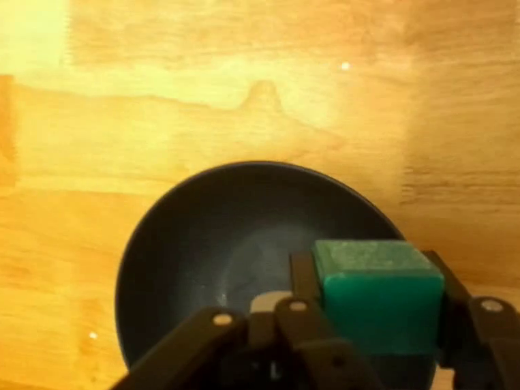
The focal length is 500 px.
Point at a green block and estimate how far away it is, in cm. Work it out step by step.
Position in the image: (382, 313)
Opposite edges: (322, 297), (441, 297)
Apparent size = 441 - 322 = 119 px
True size ≈ 3.4 cm
Distance from the camera = focal length × true size / apparent size = 500 × 3.4 / 119 = 14.3 cm
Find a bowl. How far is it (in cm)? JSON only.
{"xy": [202, 231], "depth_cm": 28.1}
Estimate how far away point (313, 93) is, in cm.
28.7
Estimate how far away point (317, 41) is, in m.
0.28
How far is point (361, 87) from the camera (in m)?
0.28
